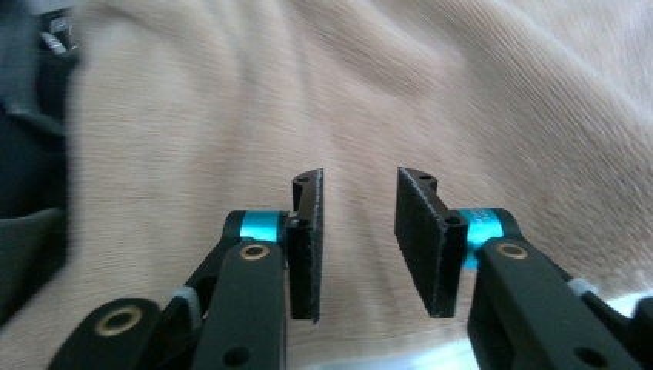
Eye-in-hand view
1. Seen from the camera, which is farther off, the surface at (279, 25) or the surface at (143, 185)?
The surface at (279, 25).
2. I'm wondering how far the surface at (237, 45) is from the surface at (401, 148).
12 cm.
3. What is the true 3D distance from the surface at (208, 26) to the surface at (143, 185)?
11 cm.
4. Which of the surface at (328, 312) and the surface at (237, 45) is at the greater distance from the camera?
The surface at (237, 45).
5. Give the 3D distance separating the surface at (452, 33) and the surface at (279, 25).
10 cm.
